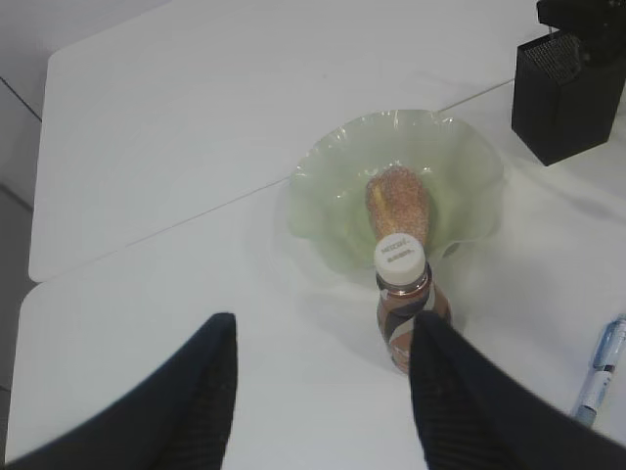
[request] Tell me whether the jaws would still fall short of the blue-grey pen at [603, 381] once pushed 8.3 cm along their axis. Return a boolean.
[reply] true
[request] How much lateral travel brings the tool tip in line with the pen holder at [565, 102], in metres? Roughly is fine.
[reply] 0.23 m to the right
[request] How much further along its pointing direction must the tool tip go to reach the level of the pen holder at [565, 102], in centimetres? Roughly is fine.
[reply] 35 cm
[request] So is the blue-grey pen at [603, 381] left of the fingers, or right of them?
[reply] right
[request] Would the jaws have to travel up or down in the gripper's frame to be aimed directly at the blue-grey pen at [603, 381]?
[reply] down
